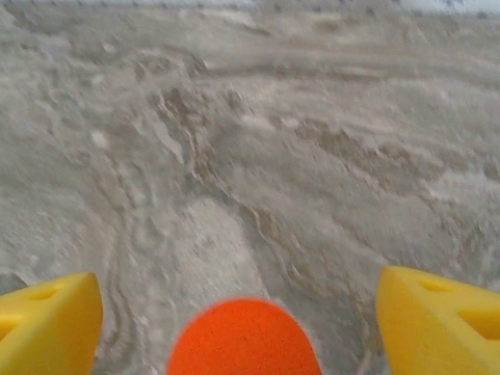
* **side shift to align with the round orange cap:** 3 millimeters to the right
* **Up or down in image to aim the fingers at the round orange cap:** down
